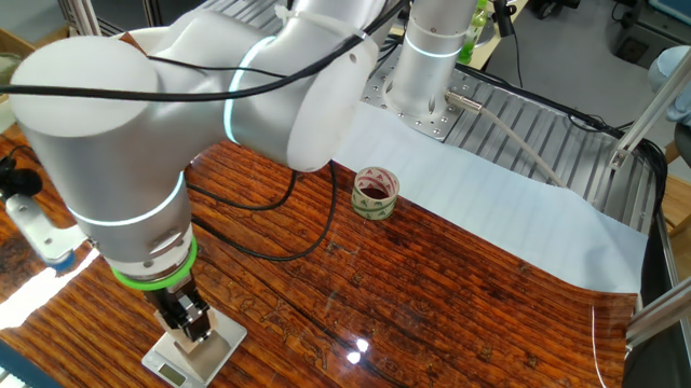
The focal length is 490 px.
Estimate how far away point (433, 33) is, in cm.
98.0
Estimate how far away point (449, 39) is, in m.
0.99
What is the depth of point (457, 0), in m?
0.92
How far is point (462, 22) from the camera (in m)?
0.96
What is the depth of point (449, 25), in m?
0.96
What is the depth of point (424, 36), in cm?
99.3
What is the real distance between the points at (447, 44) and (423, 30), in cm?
5.7
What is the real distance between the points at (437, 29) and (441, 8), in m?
0.04
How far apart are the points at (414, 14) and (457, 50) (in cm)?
11.8
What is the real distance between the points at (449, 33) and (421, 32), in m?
0.06
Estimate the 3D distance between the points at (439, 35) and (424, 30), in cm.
3.2
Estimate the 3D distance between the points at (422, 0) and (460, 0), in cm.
7.7
